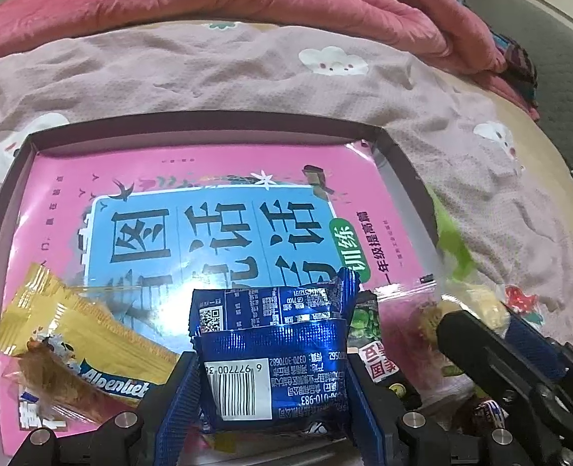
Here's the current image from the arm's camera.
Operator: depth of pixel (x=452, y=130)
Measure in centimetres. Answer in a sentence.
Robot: The scene depth at pixel (x=452, y=130) is 35.4 centimetres.
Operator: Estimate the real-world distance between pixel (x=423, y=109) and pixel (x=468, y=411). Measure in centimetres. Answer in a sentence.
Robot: The segment joining pixel (x=423, y=109) and pixel (x=468, y=411) has a length of 34.7 centimetres.
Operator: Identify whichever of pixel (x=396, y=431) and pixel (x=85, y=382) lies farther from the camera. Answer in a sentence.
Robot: In terms of distance to the camera, between pixel (x=396, y=431) and pixel (x=85, y=382) the larger belongs to pixel (x=85, y=382).
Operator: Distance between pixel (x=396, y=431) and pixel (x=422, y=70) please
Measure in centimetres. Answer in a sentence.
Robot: Measured in 3D, the distance from pixel (x=396, y=431) to pixel (x=422, y=70) is 57.1 centimetres.
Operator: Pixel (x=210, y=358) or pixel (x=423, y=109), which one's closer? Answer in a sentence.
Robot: Between pixel (x=423, y=109) and pixel (x=210, y=358), the lens is nearest to pixel (x=210, y=358).
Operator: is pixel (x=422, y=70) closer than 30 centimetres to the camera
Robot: Nope.
